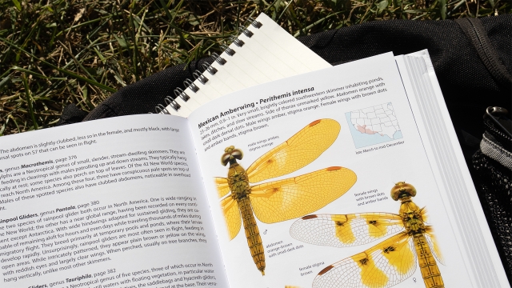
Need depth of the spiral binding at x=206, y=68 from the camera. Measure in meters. Depth: 0.537 m.
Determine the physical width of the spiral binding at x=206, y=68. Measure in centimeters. Roughly 0.9 cm.
